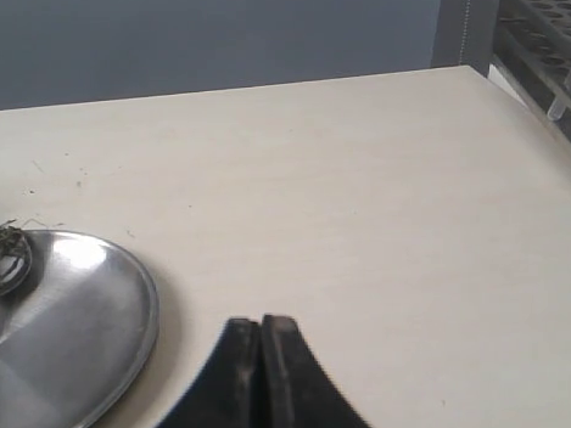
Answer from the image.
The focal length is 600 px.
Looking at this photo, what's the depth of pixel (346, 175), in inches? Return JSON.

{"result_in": 20.7}

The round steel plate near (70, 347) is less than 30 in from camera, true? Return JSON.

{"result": true}

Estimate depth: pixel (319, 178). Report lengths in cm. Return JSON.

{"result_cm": 52.3}

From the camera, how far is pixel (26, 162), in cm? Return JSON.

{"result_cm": 55.1}

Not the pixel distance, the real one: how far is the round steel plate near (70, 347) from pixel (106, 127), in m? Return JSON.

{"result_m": 0.305}

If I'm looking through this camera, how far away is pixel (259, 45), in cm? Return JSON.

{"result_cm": 99.8}

